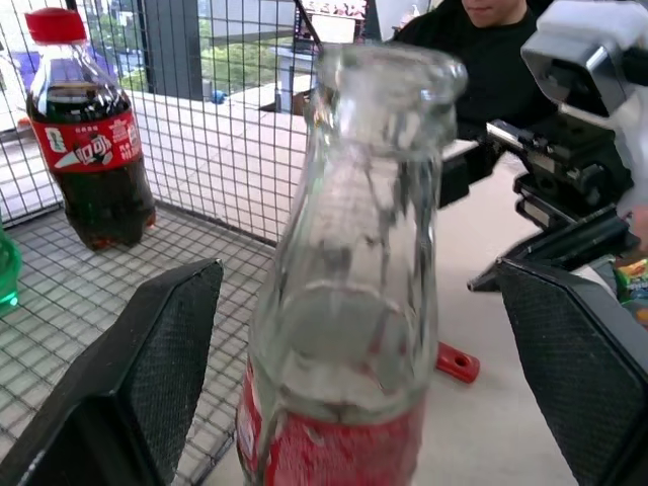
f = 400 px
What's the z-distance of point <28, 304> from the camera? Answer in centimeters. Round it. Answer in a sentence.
From where the picture was taken, point <28, 304> is about 25 cm away.
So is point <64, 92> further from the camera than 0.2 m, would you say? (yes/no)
Yes
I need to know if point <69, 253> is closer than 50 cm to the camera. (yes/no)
Yes
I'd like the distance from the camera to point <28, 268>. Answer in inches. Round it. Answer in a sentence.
Seen from the camera, point <28, 268> lies at a depth of 11 in.
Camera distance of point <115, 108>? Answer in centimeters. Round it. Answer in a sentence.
Measured from the camera, point <115, 108> is 25 cm away.
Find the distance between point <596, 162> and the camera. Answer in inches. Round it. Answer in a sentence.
Point <596, 162> appears at a camera distance of 7 in.
